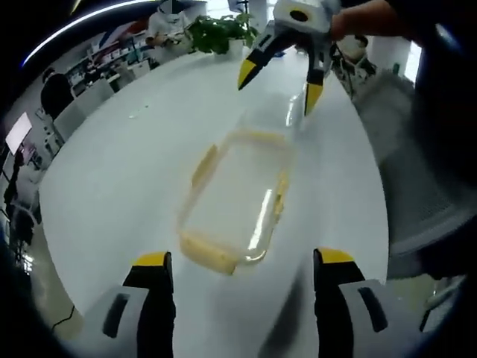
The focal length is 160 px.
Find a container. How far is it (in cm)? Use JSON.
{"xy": [231, 212], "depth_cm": 18.1}
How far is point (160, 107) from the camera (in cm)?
35.7
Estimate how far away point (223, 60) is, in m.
0.65
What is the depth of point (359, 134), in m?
0.26
